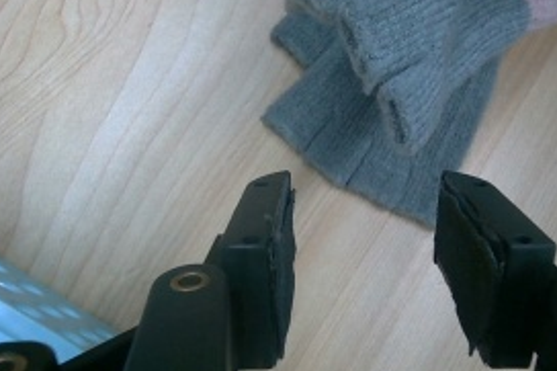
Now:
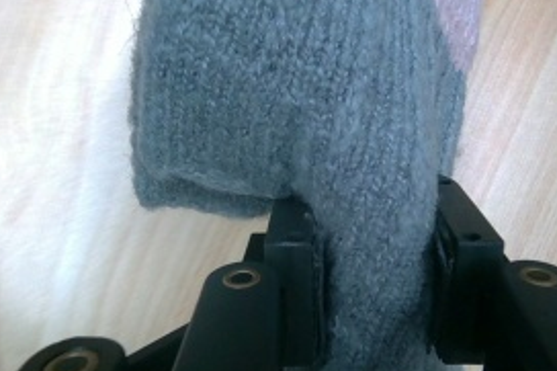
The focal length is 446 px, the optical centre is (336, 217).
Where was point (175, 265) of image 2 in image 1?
[209, 148]
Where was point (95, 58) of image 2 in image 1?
out of view
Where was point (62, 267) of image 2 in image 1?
[102, 129]
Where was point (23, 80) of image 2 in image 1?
out of view
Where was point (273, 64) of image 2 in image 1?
out of view
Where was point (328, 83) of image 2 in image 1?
out of view
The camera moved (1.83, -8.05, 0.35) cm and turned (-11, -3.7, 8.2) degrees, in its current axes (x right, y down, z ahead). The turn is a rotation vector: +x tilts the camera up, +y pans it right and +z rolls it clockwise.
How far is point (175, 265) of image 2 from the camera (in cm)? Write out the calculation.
Match in image 1: (209, 148)
Lens distortion: small
Without the rotation = (209, 148) rotated by (11, 3.7, -8.2) degrees = (220, 77)
Parallax in y = 77 - 265 = -188 px
Pixels from centre = 77 - 217 = -140 px
Depth = (focal length * move down - pixels from centre * move ahead) / parallax = (446 * (-8.05) - (-140) * 0.35) / (-188) = (-3590.3 - (-49)) / (-188) = -3541.3 / (-188) = 18.8 cm
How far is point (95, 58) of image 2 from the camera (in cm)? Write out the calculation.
Match in image 1: out of view, so can't triangulate
Estimated depth ≈ 18.5 cm
